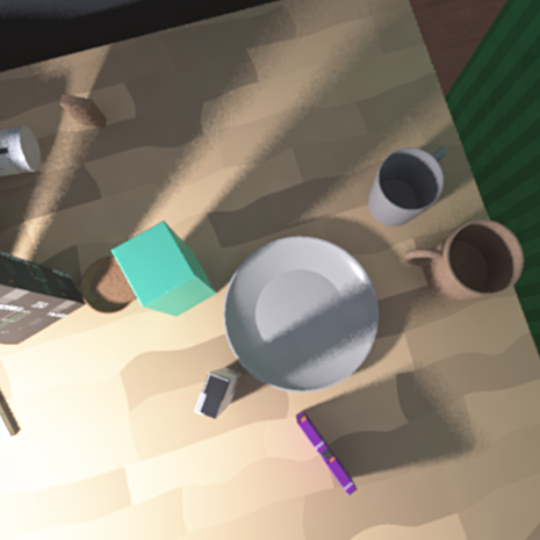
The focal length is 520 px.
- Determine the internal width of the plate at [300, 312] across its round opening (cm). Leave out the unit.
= 18.1
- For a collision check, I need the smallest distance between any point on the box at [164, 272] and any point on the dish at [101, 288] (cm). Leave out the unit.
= 1.4
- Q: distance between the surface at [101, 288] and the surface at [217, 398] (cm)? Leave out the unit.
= 24.1
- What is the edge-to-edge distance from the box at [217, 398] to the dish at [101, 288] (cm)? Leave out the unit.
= 13.5
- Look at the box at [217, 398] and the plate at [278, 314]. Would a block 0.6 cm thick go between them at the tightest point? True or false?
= True.
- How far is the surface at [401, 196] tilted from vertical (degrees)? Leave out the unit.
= 90
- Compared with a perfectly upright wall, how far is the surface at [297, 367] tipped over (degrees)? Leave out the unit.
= 67
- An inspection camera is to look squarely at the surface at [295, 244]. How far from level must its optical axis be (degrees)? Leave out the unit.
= 54
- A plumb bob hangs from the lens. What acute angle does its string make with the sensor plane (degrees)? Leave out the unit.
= 81
